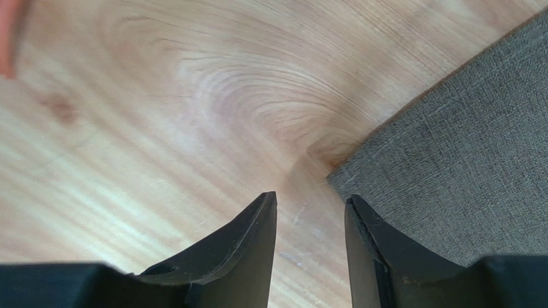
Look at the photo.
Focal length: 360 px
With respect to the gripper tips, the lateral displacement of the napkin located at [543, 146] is 4.1 inches to the right.
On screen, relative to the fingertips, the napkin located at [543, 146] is higher.
